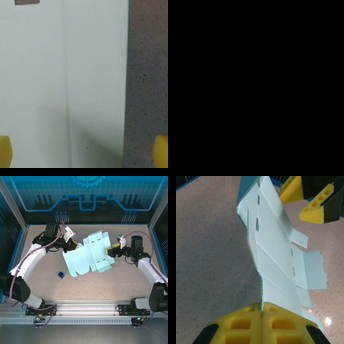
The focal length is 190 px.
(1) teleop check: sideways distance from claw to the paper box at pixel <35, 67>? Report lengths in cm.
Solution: 2.9 left
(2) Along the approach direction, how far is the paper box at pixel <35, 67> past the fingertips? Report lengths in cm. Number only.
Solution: 4.1
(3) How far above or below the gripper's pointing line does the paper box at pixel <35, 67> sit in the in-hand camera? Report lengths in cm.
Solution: 2.3 up
